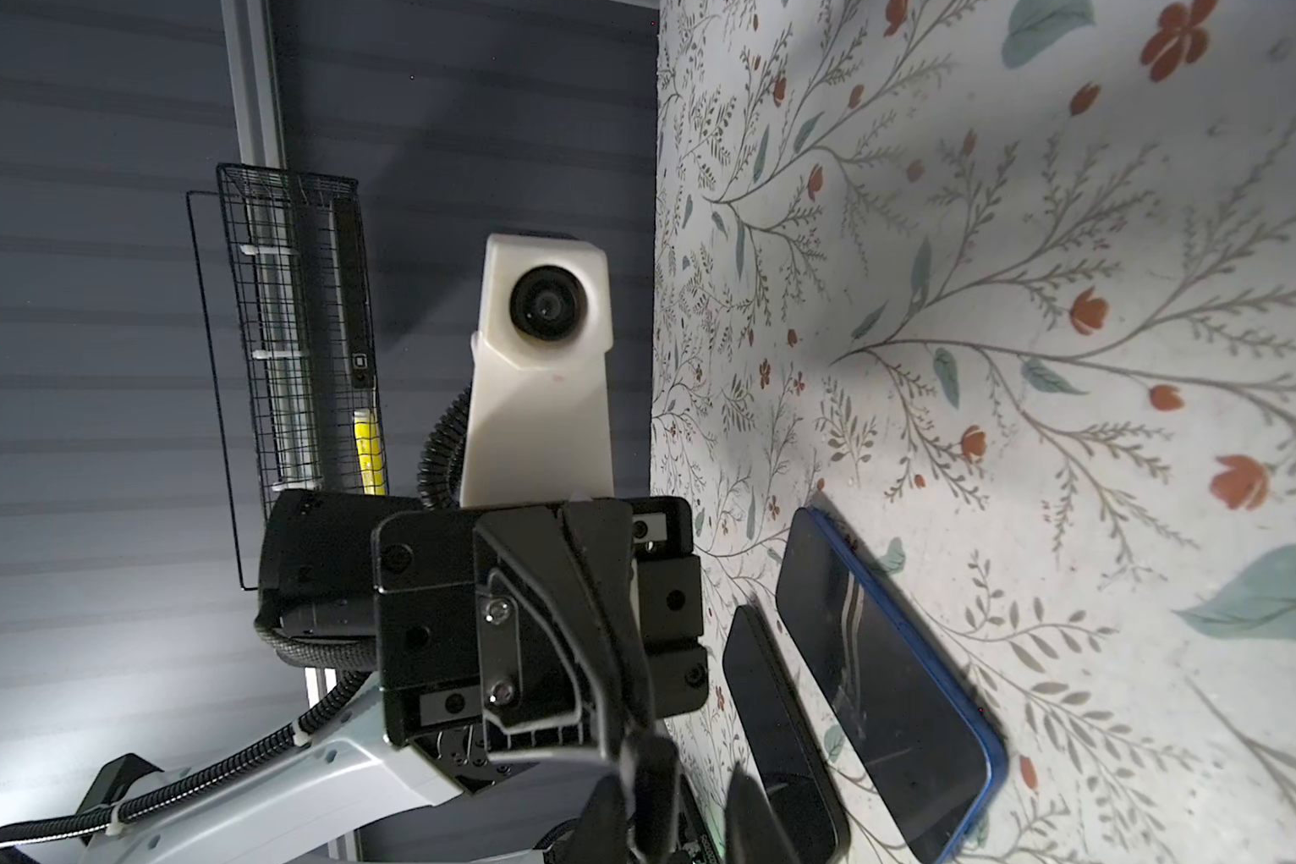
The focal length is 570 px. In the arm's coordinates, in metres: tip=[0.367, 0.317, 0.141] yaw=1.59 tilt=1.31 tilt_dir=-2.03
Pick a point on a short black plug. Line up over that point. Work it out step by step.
Short black plug: at (656, 800)
Going straight down, the gripper lands at: (684, 811)
Error right in the image ≈ 0.004 m
Error up in the image ≈ 0.005 m
Image right, in the arm's axes = (cos(yaw), sin(yaw)) = (cos(1.59), sin(1.59)) = (-0.019, 1.000)
Image up, in the arm's axes = (-sin(yaw), cos(yaw)) = (-1.000, -0.019)
Move = error right * image right + error up * image up = 0.004 * (-0.019, 1.000) + 0.005 * (-1.000, -0.019) = (-0.005, 0.004) m
New position = tip + move = (0.367, 0.317) + (-0.005, 0.004) = (0.362, 0.321) m
Length of the move = sqrt((-0.005)^2 + 0.004^2) = 0.006 m
Lined up before moving (within 0.02 m)? 0.006 < 0.02, so yes
